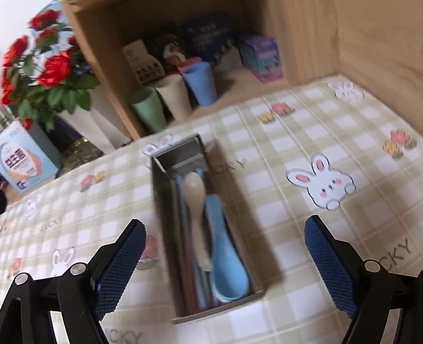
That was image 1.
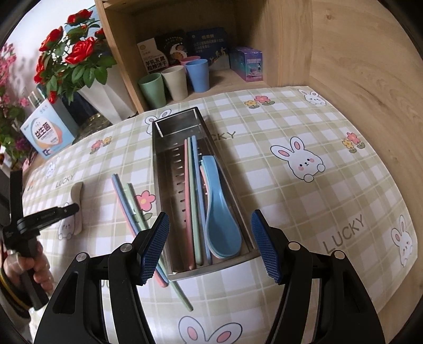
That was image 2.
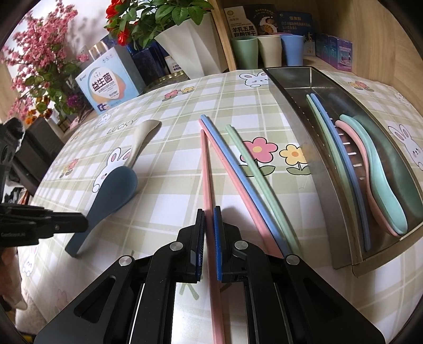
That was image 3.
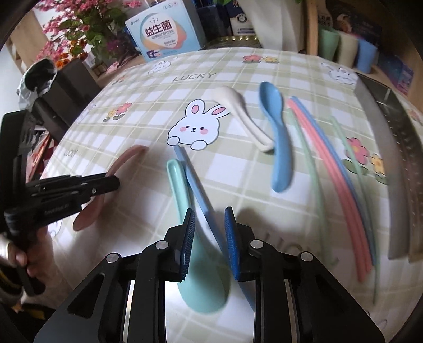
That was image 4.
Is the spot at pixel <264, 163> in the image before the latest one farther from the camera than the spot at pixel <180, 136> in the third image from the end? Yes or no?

no

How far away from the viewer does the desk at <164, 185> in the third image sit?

around 6.6 in

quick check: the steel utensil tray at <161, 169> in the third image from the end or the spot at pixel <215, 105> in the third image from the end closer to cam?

the steel utensil tray at <161, 169> in the third image from the end

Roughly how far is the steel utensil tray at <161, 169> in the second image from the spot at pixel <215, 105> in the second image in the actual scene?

around 9.2 in

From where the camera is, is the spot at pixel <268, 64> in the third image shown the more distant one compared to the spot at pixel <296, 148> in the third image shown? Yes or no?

yes

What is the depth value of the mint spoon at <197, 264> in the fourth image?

around 4.9 in

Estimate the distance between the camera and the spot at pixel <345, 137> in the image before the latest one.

around 5.3 in

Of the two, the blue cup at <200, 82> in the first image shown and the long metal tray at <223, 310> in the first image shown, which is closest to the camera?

the long metal tray

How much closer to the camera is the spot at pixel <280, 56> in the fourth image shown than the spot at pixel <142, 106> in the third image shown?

3.3 in

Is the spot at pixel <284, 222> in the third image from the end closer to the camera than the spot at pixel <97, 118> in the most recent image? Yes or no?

yes

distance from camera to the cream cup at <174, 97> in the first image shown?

around 20.8 in

